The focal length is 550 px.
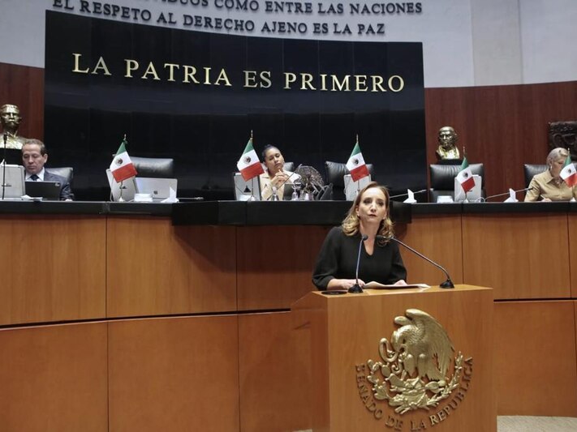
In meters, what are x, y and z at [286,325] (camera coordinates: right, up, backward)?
(-0.01, -0.68, -3.43)

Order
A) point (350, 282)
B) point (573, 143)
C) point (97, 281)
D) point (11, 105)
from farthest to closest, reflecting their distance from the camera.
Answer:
point (573, 143), point (11, 105), point (97, 281), point (350, 282)

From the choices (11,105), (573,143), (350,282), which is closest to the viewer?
(350,282)

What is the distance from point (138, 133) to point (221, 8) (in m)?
2.07

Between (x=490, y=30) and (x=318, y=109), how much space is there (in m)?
2.75

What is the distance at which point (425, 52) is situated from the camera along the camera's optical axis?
773 centimetres

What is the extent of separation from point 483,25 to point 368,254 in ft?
19.8

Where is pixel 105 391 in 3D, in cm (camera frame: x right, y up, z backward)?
(-101, -97, -307)

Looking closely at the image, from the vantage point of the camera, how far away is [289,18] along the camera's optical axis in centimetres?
745

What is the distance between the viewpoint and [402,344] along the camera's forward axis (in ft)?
7.23

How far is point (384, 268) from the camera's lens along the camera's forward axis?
2857mm

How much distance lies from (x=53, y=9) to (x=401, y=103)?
436cm

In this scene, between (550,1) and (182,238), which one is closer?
(182,238)

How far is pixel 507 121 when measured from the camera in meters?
7.47

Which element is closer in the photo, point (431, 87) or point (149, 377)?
point (149, 377)

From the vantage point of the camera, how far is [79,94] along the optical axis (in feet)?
20.2

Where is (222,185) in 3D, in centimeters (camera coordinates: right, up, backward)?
(-80, 37, -673)

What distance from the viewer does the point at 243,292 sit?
337cm

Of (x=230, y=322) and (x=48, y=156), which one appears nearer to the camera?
(x=230, y=322)

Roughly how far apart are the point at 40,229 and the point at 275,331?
57.7 inches

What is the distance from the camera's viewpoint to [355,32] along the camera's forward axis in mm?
7640

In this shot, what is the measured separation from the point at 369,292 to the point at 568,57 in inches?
261

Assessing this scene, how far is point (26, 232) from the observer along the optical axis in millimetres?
2982
